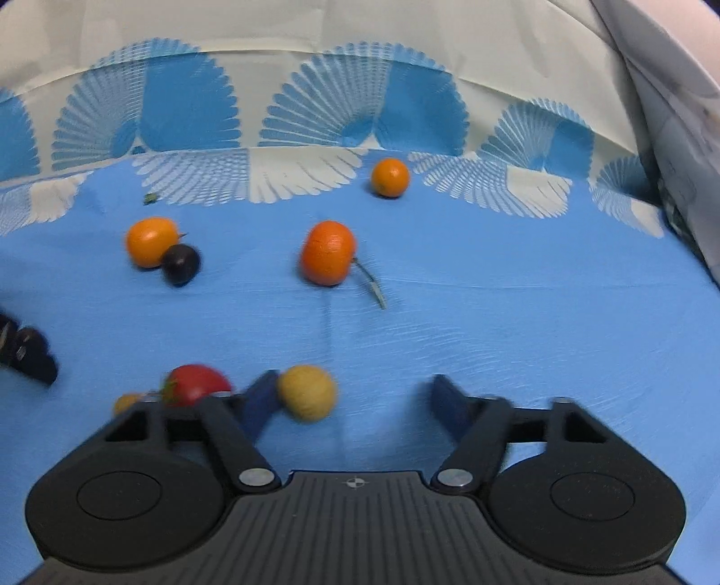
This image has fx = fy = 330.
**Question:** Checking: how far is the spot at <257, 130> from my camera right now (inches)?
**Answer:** Maybe 13.7 in.

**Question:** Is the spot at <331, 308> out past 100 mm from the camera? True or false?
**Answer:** true

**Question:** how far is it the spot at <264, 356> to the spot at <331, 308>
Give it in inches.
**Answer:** 1.9 in

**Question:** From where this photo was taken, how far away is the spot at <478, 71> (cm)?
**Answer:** Somewhere near 35.0 cm.

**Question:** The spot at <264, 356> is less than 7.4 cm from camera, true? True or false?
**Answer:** false

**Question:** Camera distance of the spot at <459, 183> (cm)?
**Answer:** Looks like 34.7 cm.

